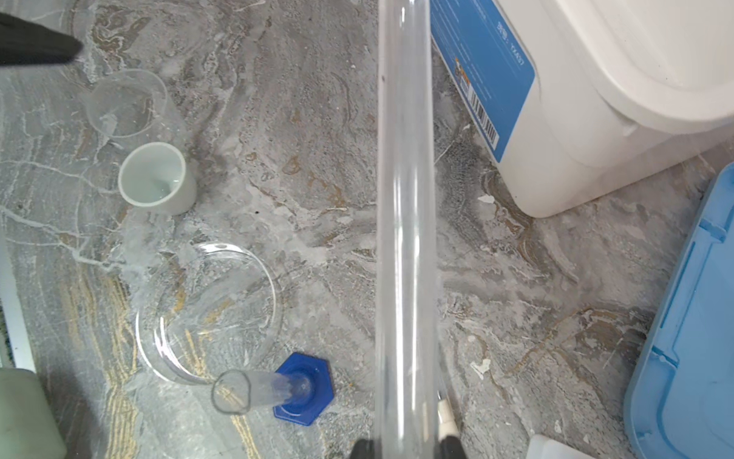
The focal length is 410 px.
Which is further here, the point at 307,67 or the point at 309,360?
the point at 307,67

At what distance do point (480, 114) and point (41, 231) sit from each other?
13.19 inches

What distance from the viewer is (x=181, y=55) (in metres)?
0.368

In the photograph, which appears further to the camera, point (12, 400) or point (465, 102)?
point (465, 102)

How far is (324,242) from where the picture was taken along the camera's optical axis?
0.309 metres

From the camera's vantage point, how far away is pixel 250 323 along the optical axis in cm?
29.4

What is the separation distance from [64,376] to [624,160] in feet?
1.201

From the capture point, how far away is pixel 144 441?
27.5cm

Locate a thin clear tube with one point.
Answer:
(404, 187)

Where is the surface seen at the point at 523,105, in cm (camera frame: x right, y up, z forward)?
(9.3, 6.9, 23.4)

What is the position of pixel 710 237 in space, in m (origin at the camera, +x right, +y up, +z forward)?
(0.262, -0.005, 0.286)

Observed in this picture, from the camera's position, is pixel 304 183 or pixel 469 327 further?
pixel 304 183

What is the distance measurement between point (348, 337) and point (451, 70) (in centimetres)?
21.3

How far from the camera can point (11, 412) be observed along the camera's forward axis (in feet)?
0.825

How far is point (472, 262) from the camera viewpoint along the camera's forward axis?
29.7 cm

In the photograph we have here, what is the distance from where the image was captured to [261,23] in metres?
0.376

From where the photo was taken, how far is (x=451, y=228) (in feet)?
1.006

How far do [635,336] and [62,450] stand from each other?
378 mm
